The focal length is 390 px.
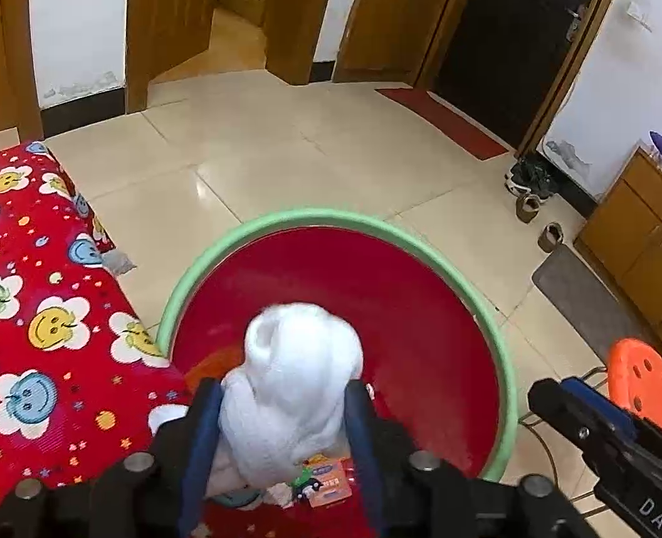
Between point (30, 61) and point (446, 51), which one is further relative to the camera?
point (446, 51)

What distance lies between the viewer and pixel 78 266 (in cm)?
19.2

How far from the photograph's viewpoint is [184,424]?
0.086m

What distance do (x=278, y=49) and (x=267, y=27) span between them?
0.189 meters

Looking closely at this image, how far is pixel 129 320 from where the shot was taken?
7.21 inches

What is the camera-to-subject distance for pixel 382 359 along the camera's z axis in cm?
39.3

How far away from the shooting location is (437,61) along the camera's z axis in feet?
7.463

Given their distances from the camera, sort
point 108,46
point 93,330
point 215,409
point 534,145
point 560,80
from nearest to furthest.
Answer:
point 215,409 → point 93,330 → point 108,46 → point 560,80 → point 534,145

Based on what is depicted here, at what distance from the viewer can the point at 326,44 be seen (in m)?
1.788

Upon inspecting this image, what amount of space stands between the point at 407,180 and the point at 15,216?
55.71 inches

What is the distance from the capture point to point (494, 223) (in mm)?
1456

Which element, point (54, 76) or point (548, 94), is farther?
point (548, 94)

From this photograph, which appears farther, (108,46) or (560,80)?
(560,80)

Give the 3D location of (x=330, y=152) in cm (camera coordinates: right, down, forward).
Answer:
(0.5, -45.8, 146.4)

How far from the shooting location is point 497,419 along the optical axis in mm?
227

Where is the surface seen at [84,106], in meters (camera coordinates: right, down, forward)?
(-0.904, -0.634, 1.145)

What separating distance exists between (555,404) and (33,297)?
0.277m

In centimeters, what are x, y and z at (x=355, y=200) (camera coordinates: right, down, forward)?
(8.3, -23.1, 128.8)

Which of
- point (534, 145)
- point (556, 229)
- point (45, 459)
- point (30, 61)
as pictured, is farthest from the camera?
point (534, 145)

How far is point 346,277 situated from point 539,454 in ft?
2.757

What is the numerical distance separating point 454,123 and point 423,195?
0.976 m

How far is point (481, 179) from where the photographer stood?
1696mm

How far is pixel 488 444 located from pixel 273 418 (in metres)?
0.184
